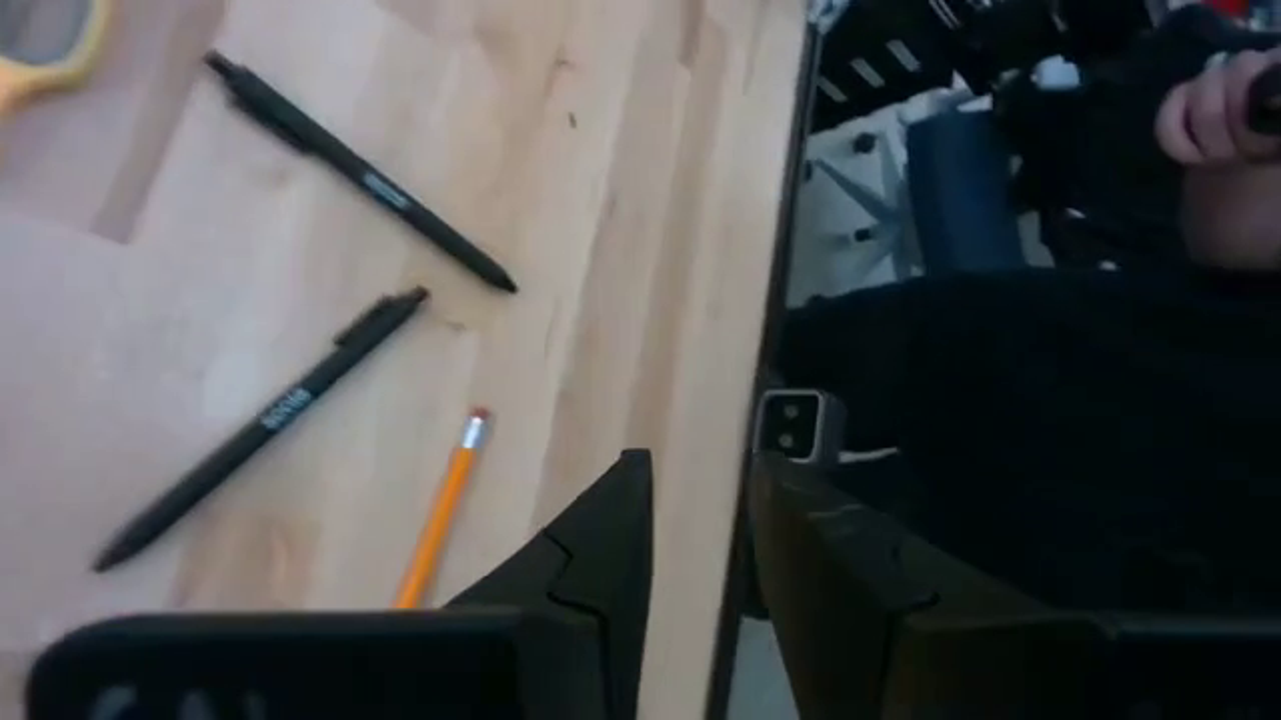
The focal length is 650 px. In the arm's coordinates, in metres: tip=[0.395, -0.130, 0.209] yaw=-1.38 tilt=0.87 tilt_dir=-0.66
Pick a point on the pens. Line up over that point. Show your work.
Pens: at (263, 433)
Where the gripper would land: (353, 483)
Gap right in the picture ≈ -0.033 m
Gap up in the picture ≈ 0.017 m
Picture right, in the arm's axes = (cos(yaw), sin(yaw)) = (cos(-1.38), sin(-1.38)) = (0.190, -0.982)
Picture up, in the arm's axes = (-sin(yaw), cos(yaw)) = (0.982, 0.190)
Move = gap right × picture right + gap up × picture up = -0.033 × (0.190, -0.982) + 0.017 × (0.982, 0.190) = (0.010, 0.036) m
Goal = tip + move = (0.395, -0.130) + (0.010, 0.036) = (0.405, -0.094) m
Length of the move = √(0.010² + 0.036²) = 0.037 m
Lined up already (within 0.02 m)? 0.037 ≥ 0.02, so no
